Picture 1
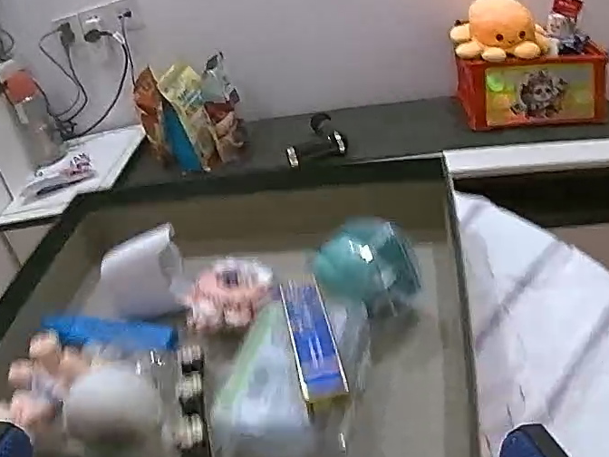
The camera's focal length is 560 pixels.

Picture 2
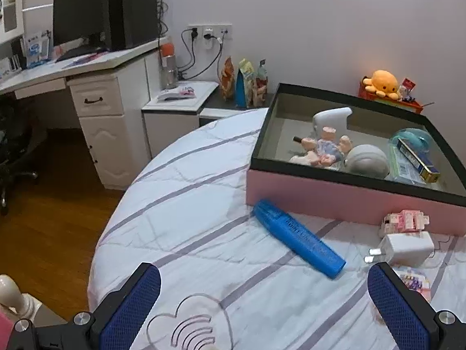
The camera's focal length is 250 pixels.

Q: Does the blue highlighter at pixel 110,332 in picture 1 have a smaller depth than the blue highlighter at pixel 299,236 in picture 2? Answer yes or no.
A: No.
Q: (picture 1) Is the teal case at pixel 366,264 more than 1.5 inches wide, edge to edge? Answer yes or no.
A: Yes.
